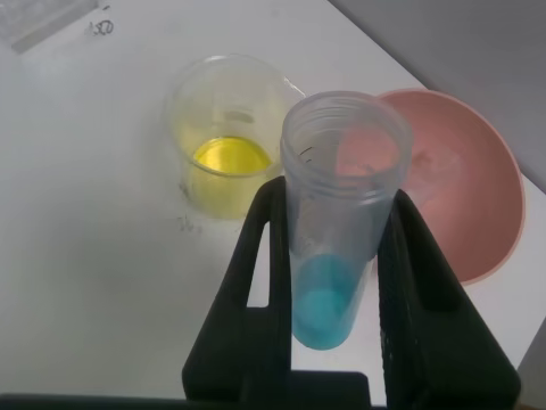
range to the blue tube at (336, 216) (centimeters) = 10
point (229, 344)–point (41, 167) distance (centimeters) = 29
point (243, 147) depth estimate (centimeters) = 32
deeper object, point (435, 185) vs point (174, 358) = point (435, 185)
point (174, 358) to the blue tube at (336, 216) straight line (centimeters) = 22
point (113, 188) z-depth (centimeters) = 30
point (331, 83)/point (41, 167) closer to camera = point (41, 167)
